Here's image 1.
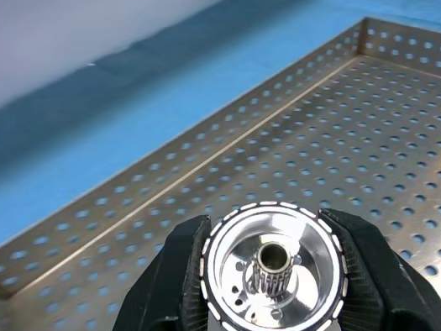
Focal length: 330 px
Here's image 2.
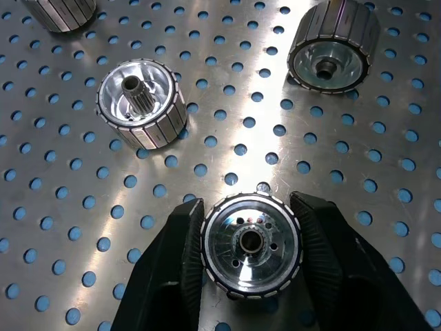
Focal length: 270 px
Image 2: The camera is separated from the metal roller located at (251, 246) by 0.092 metres.
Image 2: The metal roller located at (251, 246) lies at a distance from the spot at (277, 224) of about 0.012 metres.
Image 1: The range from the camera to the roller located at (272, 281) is 0.080 metres.
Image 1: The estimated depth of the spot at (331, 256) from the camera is 0.081 metres.
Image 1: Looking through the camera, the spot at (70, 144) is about 0.346 metres away.
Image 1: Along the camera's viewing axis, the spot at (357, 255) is 0.073 metres out.
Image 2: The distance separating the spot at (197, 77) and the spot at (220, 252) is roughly 0.102 metres.
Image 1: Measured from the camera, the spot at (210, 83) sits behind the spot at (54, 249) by 0.170 metres.
